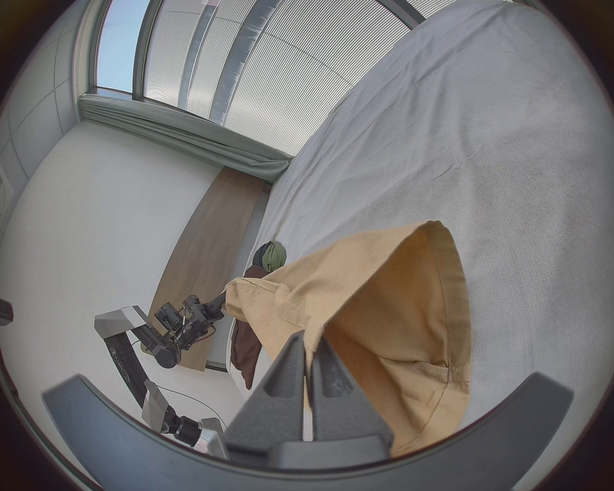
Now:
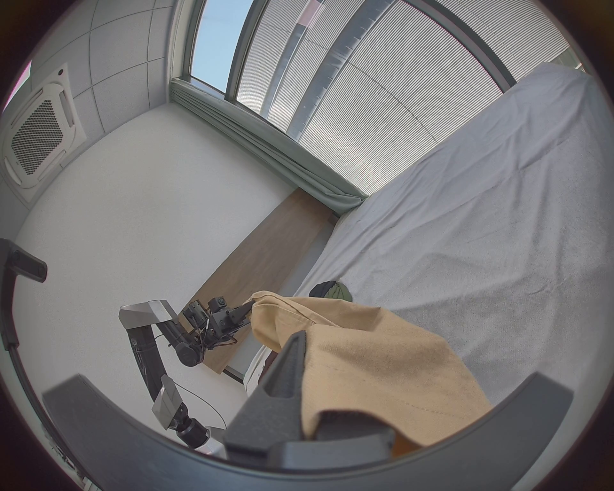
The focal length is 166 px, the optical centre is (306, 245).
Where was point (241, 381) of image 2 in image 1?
[224, 370]
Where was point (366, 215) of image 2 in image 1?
[293, 173]
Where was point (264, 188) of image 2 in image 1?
[191, 176]
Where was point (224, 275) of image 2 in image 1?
[173, 274]
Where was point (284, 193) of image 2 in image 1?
[211, 176]
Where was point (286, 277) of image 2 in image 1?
[234, 256]
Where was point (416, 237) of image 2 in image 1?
[328, 174]
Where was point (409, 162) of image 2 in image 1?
[327, 114]
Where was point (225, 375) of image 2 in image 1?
[208, 369]
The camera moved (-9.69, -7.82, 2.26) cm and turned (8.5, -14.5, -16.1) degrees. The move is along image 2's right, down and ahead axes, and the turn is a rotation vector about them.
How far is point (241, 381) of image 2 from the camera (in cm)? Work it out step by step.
In image 1: (224, 370)
Lens distortion: too large to triangulate
Depth ≈ 73.5 cm
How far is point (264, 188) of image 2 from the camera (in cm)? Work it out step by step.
In image 1: (191, 176)
Lens distortion: too large to triangulate
Depth ≈ 137.7 cm
